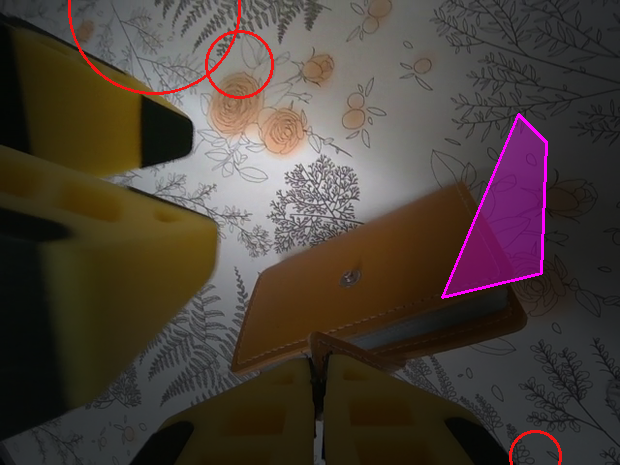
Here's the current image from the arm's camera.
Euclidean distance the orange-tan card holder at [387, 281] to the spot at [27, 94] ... 13.6 cm
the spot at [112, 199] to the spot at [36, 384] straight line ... 3.3 cm
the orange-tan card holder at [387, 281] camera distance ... 13.0 cm
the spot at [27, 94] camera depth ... 12.4 cm
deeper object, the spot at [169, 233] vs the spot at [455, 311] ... the spot at [455, 311]
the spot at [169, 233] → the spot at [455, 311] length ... 8.7 cm
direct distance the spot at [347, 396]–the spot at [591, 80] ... 16.9 cm
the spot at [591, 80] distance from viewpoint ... 15.7 cm
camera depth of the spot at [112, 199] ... 7.0 cm
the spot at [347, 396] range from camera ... 7.1 cm
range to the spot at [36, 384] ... 6.1 cm
